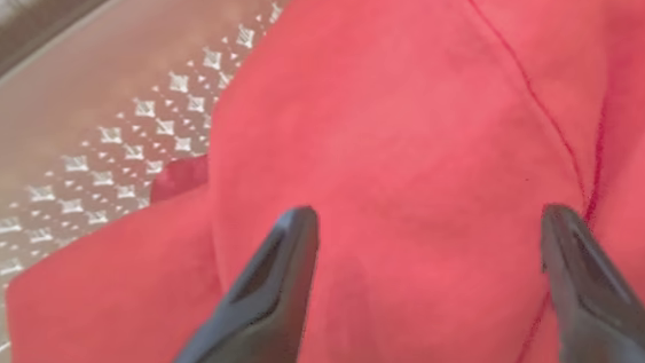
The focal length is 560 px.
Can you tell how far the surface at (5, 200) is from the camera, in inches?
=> Roughly 6.7 in.
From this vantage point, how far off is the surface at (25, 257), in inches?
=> It's 7.3 in away.
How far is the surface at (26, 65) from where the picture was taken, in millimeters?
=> I'd estimate 146 mm.
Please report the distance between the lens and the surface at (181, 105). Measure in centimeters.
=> It's about 18.5 cm away.
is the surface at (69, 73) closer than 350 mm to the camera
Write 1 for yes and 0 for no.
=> 1
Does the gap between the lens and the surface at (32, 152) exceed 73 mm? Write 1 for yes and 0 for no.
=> 1
